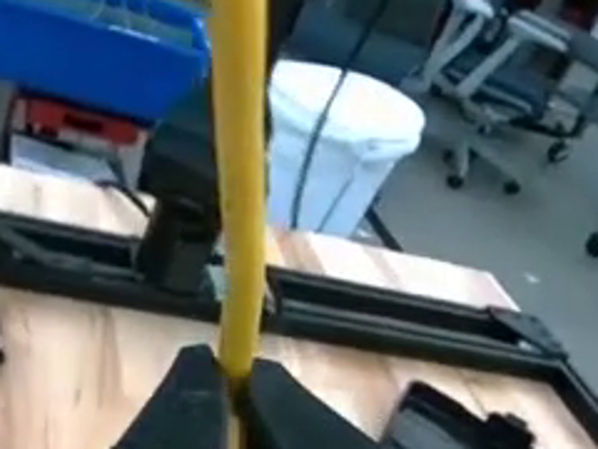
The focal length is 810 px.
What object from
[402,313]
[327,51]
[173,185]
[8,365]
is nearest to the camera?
[8,365]

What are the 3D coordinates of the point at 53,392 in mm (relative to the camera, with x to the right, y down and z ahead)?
(-152, 105, 480)

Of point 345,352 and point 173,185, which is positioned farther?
point 345,352

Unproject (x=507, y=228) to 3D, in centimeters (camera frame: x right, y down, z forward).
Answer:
(80.2, 2.0, 339.5)

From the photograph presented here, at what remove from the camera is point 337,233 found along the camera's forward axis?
1.98m

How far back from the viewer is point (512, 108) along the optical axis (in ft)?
12.04

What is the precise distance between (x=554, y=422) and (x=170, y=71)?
4.815 ft

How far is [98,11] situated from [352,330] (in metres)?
1.53

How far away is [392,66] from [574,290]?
104.9cm

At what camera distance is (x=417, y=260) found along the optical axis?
0.85 metres

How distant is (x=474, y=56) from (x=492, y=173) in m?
0.60

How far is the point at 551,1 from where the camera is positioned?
154.19 inches

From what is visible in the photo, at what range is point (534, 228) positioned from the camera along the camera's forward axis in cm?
351.6

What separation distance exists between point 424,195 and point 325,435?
3.31 meters

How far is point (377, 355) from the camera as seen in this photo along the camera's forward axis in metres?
0.67

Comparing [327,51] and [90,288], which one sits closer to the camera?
[90,288]

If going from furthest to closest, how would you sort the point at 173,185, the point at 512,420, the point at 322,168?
the point at 322,168, the point at 512,420, the point at 173,185

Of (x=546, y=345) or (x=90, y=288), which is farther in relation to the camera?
(x=546, y=345)

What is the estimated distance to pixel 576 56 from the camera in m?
3.56

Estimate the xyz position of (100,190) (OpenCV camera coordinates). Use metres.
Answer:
(-0.181, -0.031, 0.718)

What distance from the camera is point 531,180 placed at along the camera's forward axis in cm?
403.8

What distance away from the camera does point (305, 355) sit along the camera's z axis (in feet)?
2.07

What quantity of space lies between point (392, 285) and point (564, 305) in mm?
2322
